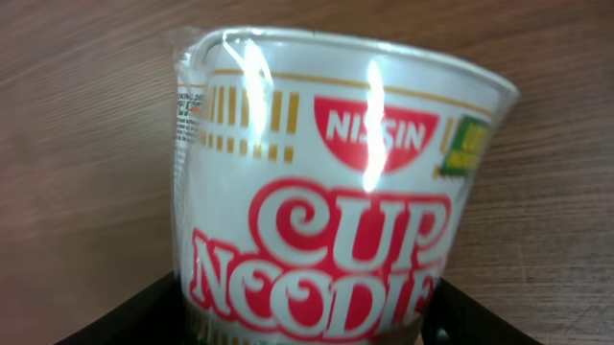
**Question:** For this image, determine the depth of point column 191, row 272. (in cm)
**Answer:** 8

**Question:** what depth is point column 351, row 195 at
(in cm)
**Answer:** 7

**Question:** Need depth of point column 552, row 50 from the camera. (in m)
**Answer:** 0.13

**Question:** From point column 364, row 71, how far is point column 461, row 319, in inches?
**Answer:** 2

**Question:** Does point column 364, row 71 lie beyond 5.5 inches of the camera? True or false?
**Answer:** false

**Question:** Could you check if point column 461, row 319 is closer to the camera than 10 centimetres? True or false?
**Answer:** true

